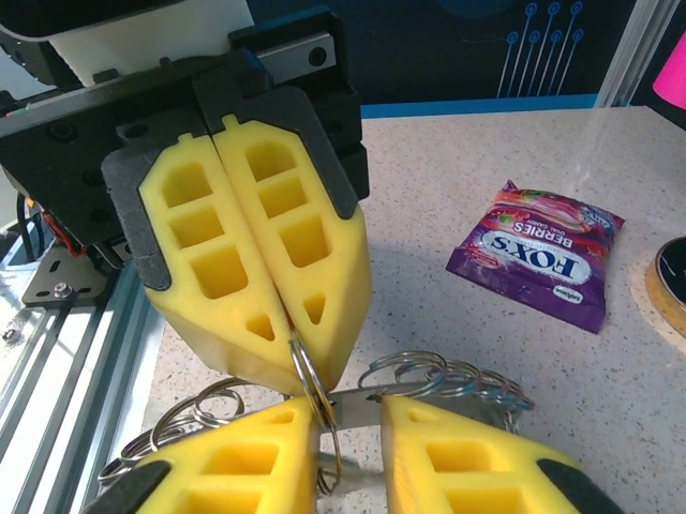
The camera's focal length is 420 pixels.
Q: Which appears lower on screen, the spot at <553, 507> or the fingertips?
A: The spot at <553, 507>
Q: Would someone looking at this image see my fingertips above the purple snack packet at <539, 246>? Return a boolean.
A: False
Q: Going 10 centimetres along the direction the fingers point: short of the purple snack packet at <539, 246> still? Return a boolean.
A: True
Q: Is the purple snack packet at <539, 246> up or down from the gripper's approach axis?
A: Down
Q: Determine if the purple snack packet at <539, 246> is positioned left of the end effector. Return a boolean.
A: False
